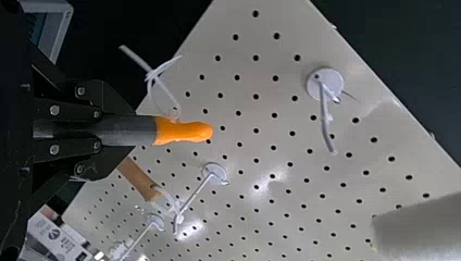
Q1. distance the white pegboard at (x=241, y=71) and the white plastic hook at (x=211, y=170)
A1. The vector from the white pegboard at (x=241, y=71) to the white plastic hook at (x=211, y=170) has a length of 13.9 cm.

